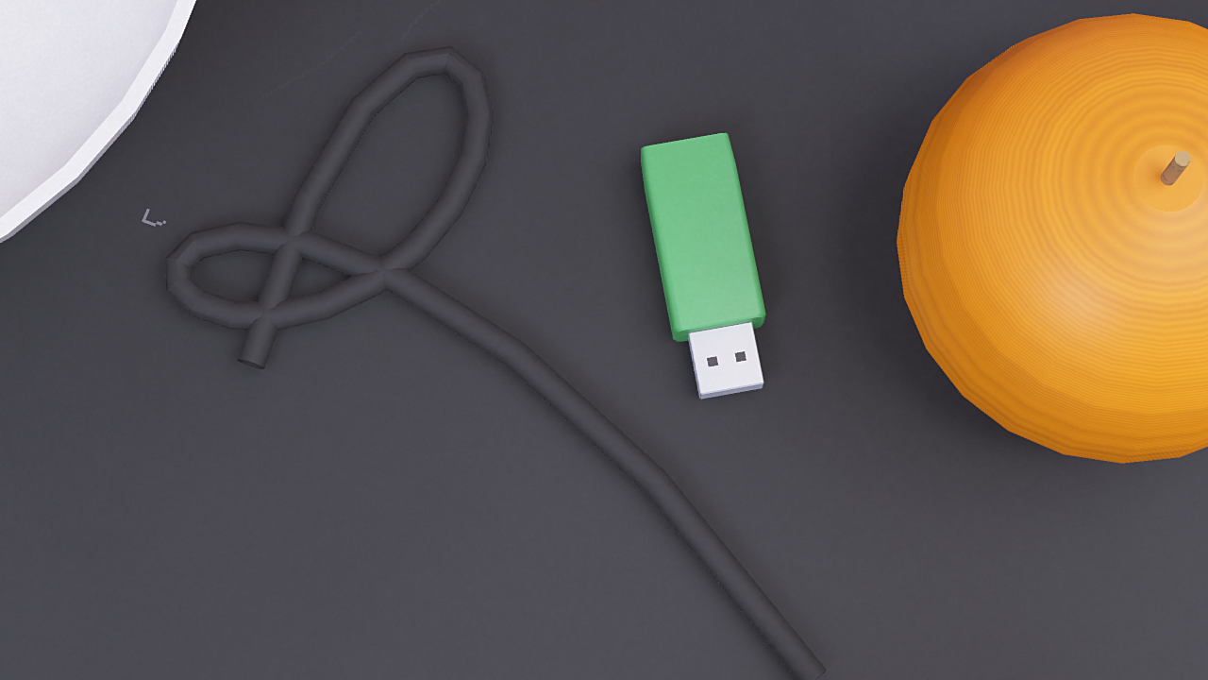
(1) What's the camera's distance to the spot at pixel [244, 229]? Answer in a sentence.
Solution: The spot at pixel [244, 229] lies at roughly 44 cm from the camera.
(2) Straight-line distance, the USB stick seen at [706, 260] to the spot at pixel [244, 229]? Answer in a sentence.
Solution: The Euclidean distance from the USB stick seen at [706, 260] to the spot at pixel [244, 229] measures 9 cm.
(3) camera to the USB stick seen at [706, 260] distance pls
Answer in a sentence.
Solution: The depth of the USB stick seen at [706, 260] is 44 cm.
